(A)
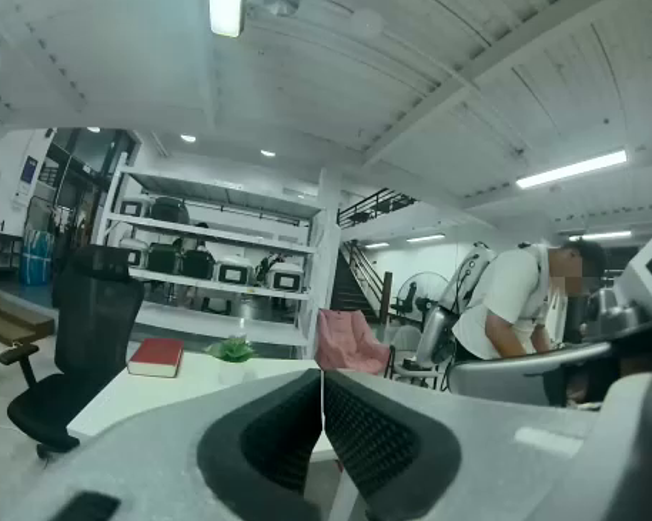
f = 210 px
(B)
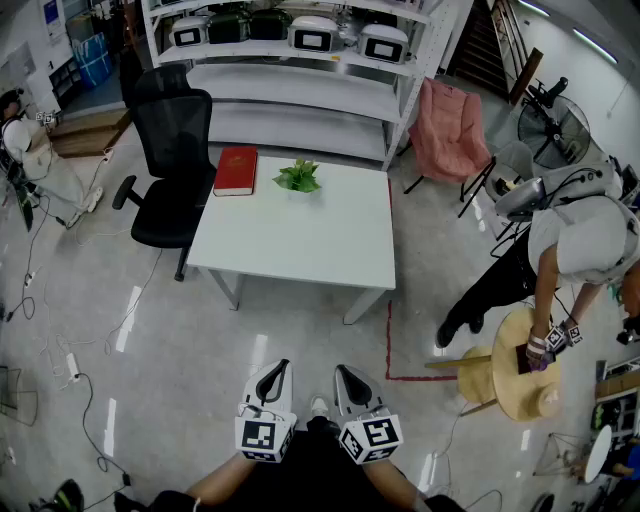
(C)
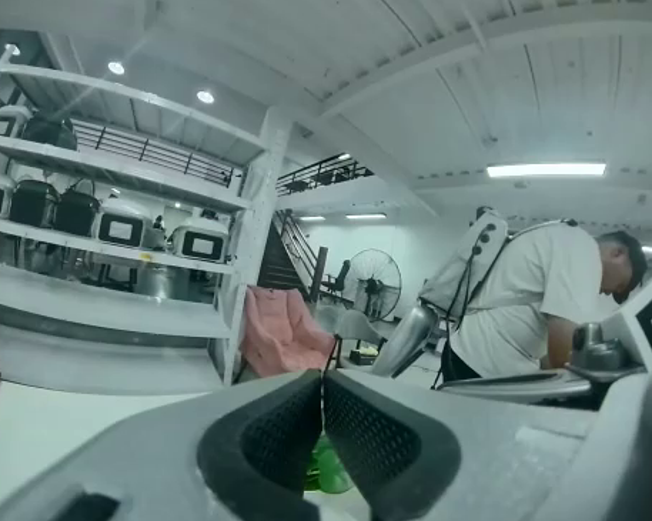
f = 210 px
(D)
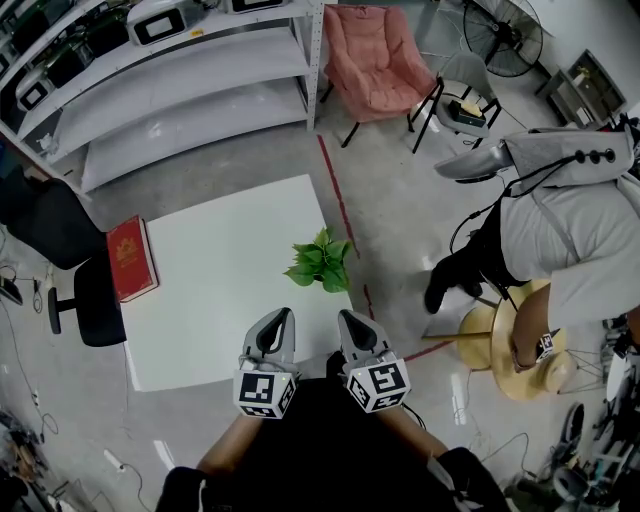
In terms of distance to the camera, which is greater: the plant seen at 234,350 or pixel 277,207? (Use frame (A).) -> pixel 277,207
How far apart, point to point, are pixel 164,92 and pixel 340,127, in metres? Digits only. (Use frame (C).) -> 5.07
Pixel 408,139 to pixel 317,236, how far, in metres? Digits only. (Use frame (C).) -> 4.60
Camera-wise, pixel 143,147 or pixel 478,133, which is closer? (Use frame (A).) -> pixel 478,133
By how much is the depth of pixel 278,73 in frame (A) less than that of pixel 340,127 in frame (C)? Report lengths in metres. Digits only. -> 0.73
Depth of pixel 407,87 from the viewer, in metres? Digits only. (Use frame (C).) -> 1.64
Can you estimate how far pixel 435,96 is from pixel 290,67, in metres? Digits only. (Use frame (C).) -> 1.41
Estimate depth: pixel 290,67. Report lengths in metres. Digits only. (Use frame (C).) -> 1.66
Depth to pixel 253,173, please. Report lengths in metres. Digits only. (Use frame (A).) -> 6.82
